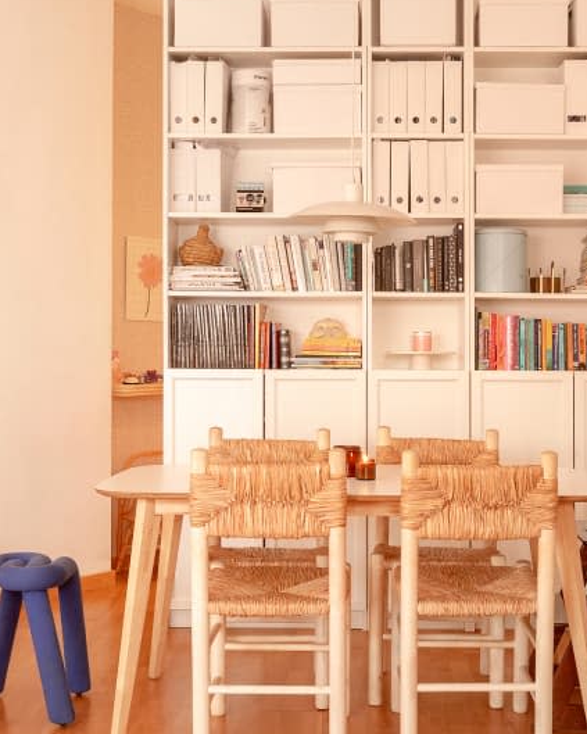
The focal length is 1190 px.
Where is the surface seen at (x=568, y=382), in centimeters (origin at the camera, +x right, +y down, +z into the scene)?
(119, 7, 516)

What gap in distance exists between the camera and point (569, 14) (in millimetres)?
5418

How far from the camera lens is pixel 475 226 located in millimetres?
5410

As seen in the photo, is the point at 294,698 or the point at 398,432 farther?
the point at 398,432

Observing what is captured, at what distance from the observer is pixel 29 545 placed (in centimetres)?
573

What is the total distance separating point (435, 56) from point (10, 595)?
309 centimetres

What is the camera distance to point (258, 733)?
3658 millimetres

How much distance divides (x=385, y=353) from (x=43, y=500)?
5.99ft

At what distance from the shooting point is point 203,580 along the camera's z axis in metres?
3.38

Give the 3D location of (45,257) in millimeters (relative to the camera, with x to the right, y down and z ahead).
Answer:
(-1223, -538, 5831)

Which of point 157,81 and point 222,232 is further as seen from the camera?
point 157,81

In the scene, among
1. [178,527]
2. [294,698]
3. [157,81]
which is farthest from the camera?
[157,81]

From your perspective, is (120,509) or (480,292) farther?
(120,509)

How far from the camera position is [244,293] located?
5.25 m

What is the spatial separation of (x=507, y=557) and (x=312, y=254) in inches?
62.6

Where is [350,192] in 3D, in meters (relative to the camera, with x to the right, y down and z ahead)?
(0.20, -0.61, 4.18)

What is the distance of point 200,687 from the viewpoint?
11.0 ft

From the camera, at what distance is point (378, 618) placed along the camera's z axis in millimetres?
4046

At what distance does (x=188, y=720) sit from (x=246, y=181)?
8.69ft

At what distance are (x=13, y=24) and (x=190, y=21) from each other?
38.8 inches

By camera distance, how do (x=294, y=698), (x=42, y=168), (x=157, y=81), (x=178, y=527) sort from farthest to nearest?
(x=157, y=81) → (x=42, y=168) → (x=178, y=527) → (x=294, y=698)

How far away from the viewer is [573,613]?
363 cm

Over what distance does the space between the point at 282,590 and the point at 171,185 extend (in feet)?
7.68
